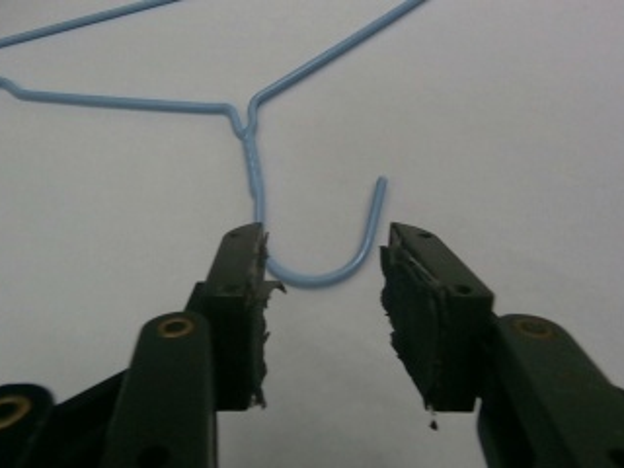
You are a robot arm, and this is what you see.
Seen from the camera, which is farther off, point <192, 359> or point <543, 170>?
=> Point <543, 170>
Seen from the camera, which is farther off, point <437, 429> or point <301, 270>?
=> Point <301, 270>
Seen from the camera, which is farther off, point <593, 114> or point <301, 326>?
=> Point <593, 114>
Where along the depth axis is point <546, 153>, counting from the camera? (in cm)
=> 18.5 centimetres
Taking depth into account, what's the distance between point <301, 270> and point <543, 170>? (in cm)
=> 10.9 centimetres
How far from point <546, 153> is point <192, 359>? (in cm)
=> 17.8 centimetres
How far apart are point <301, 326> and point <593, 114> in real space, point to point? (in cm)
=> 15.8 centimetres
